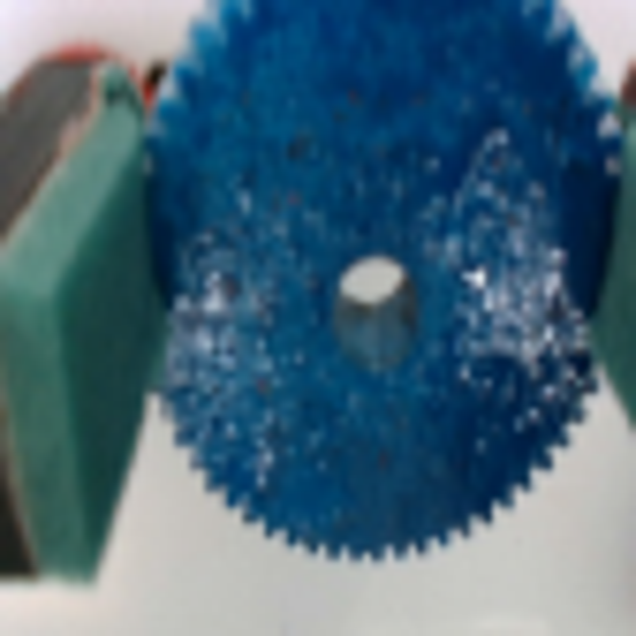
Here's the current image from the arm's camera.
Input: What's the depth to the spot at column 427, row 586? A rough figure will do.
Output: The camera is 19 cm from the spot at column 427, row 586.
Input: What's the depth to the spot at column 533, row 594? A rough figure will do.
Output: The camera is 19 cm from the spot at column 533, row 594.
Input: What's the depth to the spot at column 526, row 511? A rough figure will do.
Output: The camera is 19 cm from the spot at column 526, row 511.
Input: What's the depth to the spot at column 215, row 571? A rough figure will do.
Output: The camera is 19 cm from the spot at column 215, row 571.
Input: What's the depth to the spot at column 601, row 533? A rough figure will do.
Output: The camera is 19 cm from the spot at column 601, row 533.
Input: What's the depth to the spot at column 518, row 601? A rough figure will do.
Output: The camera is 19 cm from the spot at column 518, row 601.
